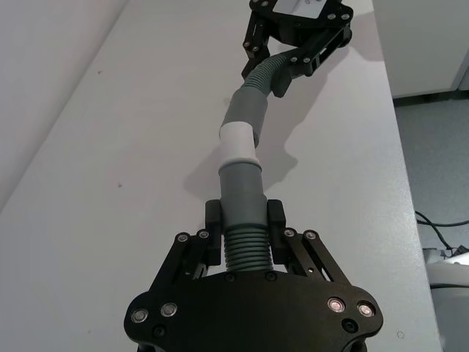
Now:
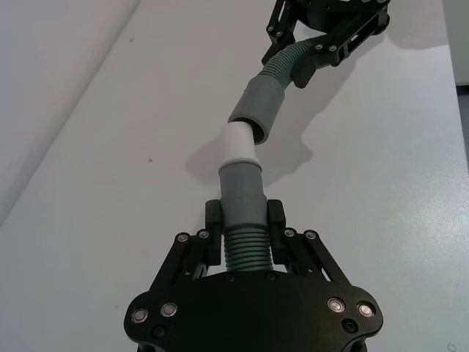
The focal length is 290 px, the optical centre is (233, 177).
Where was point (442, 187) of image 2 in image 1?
[387, 189]
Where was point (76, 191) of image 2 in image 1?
[46, 220]
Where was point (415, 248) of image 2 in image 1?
[365, 247]
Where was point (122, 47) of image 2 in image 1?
[90, 79]
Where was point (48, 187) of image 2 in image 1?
[17, 219]
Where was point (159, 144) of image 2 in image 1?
[127, 169]
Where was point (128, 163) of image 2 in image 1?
[97, 190]
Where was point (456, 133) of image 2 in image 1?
[396, 140]
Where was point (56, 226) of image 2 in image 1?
[26, 256]
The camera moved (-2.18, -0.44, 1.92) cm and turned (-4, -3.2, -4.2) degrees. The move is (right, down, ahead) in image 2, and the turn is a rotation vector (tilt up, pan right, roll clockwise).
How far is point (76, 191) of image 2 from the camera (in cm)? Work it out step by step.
In image 1: (46, 220)
Lens distortion: small
Corrected for the turn = (46, 220) rotated by (4, 3.2, 4.2) degrees = (67, 186)
Parallax in x = 67 - 76 = -9 px, too small to triangulate
Estimated depth ≈ 31.0 cm
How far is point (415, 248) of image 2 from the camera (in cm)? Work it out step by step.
In image 1: (365, 247)
Lens distortion: small
Corrected for the turn = (365, 247) rotated by (4, 3.2, 4.2) degrees = (378, 238)
Parallax in x = 378 - 415 = -37 px
Pixels from centre = 378 - 233 = 145 px
Depth = (focal length × move right - pixels from centre × move ahead) / parallax = (290 × (-2.18) - 145 × 1.92) / (-37) = (-632.2 - 278.4) / (-37) = -910.6 / (-37) = 24.6 cm
